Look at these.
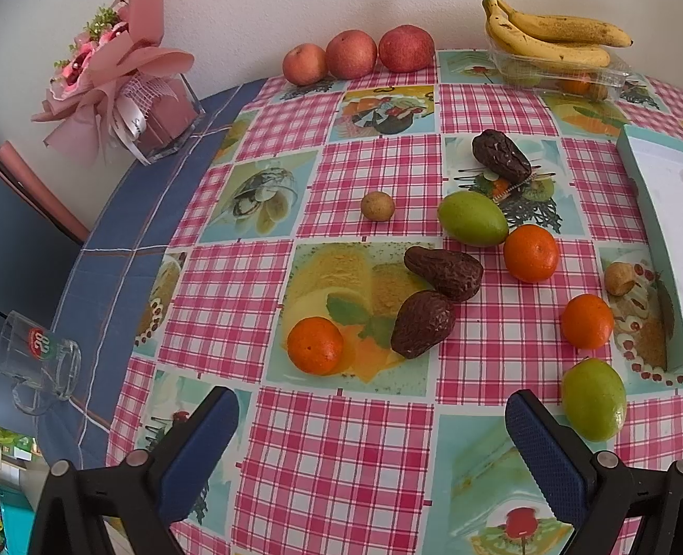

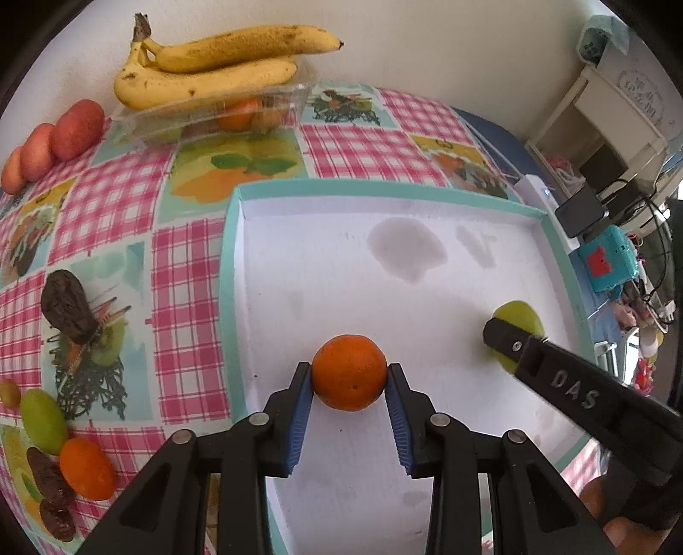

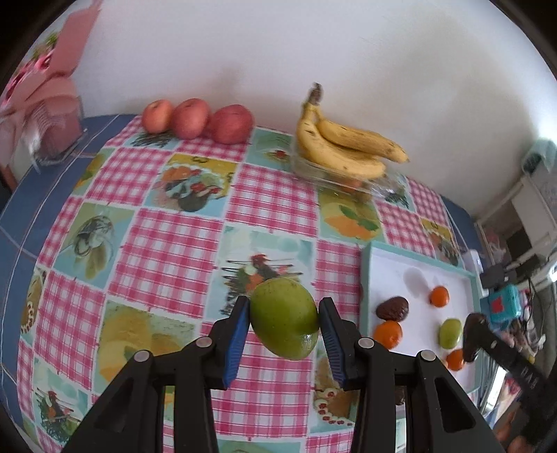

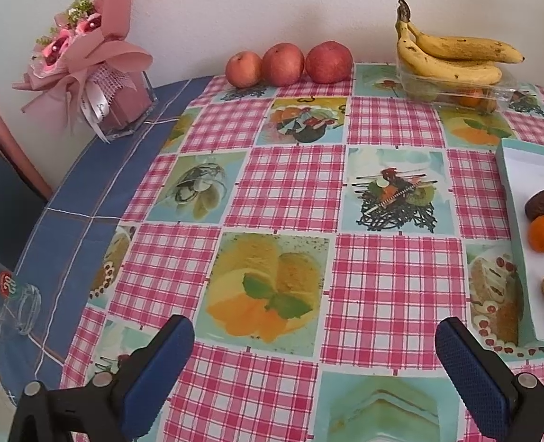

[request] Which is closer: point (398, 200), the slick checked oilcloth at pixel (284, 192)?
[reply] Point (398, 200).
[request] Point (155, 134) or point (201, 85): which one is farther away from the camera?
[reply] Point (201, 85).
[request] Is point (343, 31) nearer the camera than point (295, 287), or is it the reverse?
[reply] Point (295, 287).
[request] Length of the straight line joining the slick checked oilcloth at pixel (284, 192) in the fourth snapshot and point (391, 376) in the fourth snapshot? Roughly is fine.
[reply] About 8 inches.
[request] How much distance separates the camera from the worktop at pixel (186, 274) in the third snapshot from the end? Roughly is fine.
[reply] About 5 inches.
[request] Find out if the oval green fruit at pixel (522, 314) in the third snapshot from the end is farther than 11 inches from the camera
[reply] Nope.
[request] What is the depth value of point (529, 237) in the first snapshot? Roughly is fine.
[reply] About 7 inches.
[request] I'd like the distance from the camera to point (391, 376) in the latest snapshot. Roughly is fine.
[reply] About 7 inches.
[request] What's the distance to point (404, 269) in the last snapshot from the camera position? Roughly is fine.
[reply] About 9 inches.
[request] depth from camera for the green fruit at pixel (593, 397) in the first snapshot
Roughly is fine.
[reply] About 5 inches.
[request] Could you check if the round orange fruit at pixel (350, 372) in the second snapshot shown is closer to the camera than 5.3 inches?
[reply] Yep.
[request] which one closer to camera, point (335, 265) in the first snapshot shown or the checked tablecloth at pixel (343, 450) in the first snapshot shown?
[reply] The checked tablecloth at pixel (343, 450) in the first snapshot shown.
